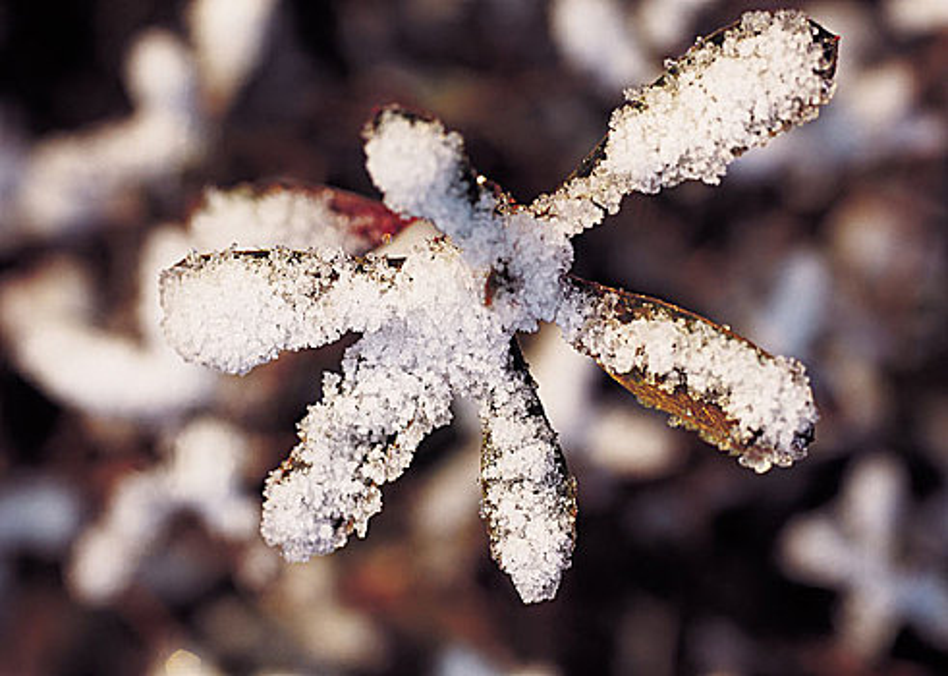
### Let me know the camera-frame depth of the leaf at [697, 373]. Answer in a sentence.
It's about 9.6 centimetres away.

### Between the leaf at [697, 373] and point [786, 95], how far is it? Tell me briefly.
Somewhere around 1.9 centimetres.

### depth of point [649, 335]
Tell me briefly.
Roughly 9.8 centimetres from the viewpoint.

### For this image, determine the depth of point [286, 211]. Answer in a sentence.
Its depth is about 10.9 centimetres.

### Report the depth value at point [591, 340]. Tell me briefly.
Approximately 9.9 centimetres.

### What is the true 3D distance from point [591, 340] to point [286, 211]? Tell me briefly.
Approximately 2.6 centimetres.

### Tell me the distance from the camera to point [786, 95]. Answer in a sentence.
Its depth is about 9.2 centimetres.

